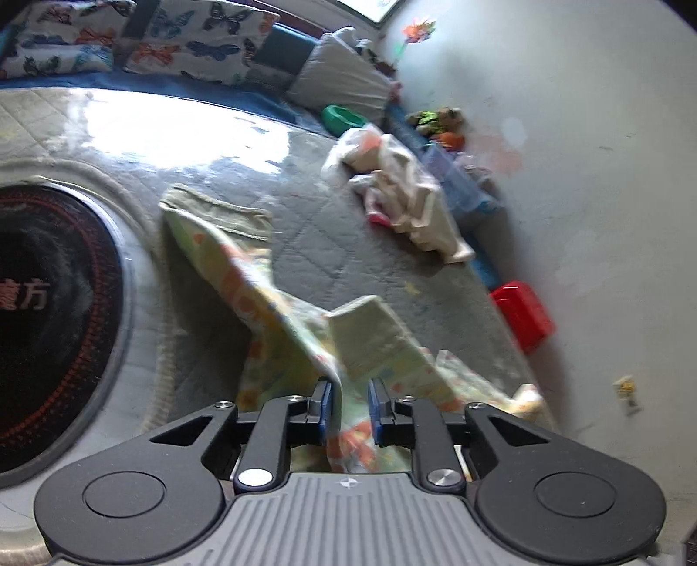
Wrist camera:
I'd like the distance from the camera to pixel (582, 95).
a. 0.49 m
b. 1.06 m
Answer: b
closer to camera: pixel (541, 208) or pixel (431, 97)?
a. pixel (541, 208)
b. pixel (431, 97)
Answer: a
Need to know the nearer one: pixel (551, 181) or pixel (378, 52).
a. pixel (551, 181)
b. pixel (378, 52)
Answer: a
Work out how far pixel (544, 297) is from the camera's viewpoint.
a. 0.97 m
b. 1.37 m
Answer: b
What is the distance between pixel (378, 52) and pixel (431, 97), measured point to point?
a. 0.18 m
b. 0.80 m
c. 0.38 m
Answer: b
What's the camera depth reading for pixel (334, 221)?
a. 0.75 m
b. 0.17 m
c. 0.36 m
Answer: c
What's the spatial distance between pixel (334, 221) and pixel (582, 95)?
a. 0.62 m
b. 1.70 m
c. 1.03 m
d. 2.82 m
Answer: b
